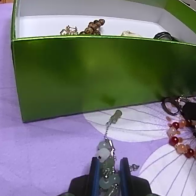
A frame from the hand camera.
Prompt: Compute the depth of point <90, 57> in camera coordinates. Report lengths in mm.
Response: Somewhere near 113 millimeters.

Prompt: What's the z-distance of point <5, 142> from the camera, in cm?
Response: Maybe 12.2 centimeters.

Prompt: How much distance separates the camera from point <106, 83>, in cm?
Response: It's about 13.7 centimeters away.

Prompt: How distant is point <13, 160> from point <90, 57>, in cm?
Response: It's about 8.7 centimeters.

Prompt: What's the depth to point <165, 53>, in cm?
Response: Around 13.2 centimeters.

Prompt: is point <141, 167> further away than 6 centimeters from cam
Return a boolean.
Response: True

